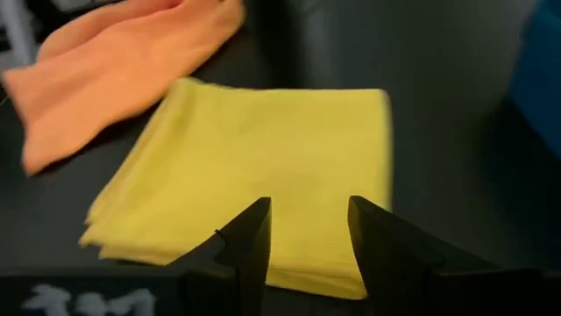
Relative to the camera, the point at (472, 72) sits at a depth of 10 in.
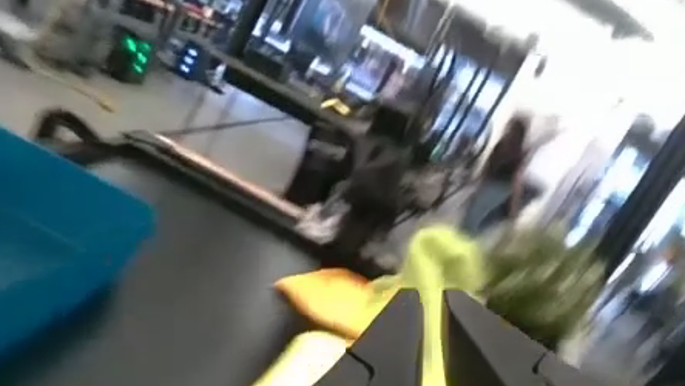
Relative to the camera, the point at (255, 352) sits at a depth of 18 in.
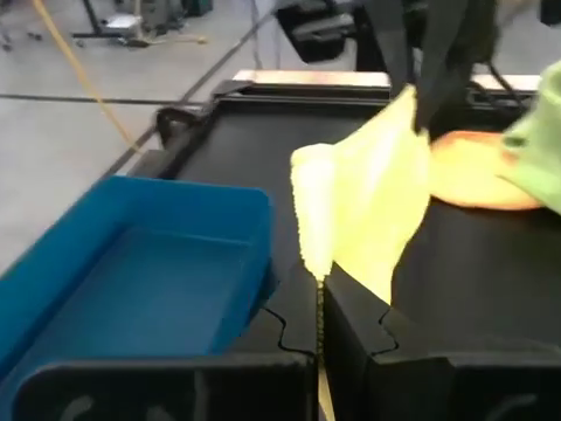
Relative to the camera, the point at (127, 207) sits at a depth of 16 in.
